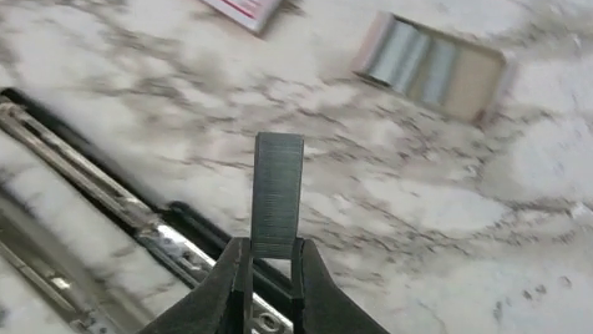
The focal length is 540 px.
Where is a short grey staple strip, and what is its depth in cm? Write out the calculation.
Position in the image: (280, 147)
Edge pixels: (272, 258), (280, 134)
Size in the image = √((280 − 272)² + (258 − 134)²) = 124 px
True size ≈ 3.3 cm
Distance = focal length × true size ÷ size in the image = 540 × 3.3 ÷ 124 = 14.4 cm
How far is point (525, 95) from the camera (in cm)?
28.7
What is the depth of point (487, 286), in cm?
27.8
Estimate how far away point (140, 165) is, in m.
0.336
